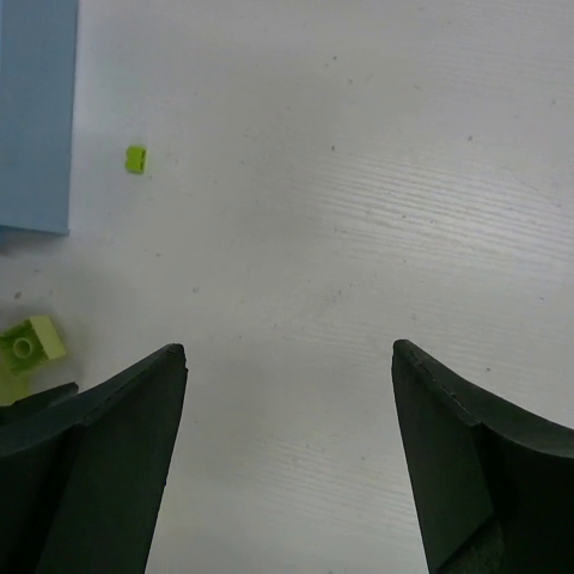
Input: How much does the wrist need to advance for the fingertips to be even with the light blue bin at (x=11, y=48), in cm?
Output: 19.0 cm from the fingertips.
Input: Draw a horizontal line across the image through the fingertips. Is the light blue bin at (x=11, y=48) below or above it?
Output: The light blue bin at (x=11, y=48) appears above the fingertips in the image.
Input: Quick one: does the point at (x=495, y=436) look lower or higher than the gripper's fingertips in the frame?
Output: The point at (x=495, y=436) is lower in the frame.
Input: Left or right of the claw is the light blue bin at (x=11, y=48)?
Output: Left, that's it.
